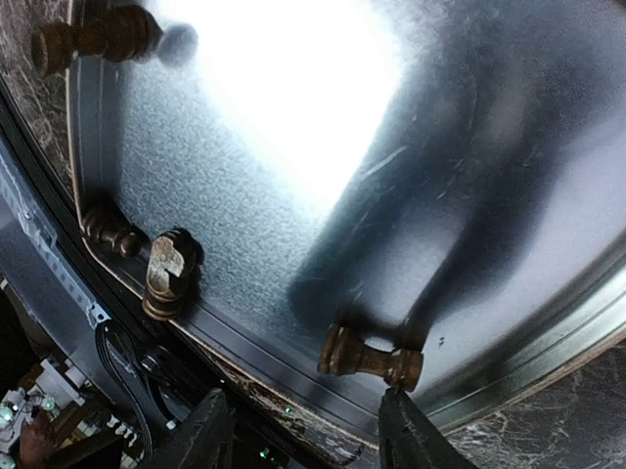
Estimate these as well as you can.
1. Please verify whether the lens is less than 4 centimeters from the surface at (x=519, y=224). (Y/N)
N
